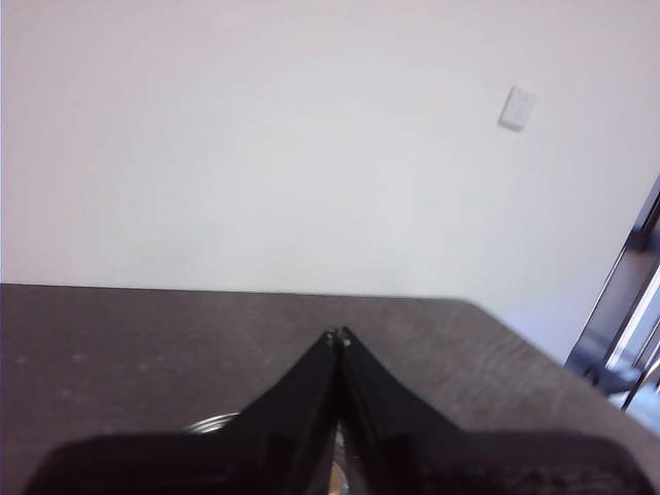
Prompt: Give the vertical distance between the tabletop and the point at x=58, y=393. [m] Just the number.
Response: 0.000

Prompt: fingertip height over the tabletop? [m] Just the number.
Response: 0.359

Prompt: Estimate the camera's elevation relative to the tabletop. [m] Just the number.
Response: 0.425

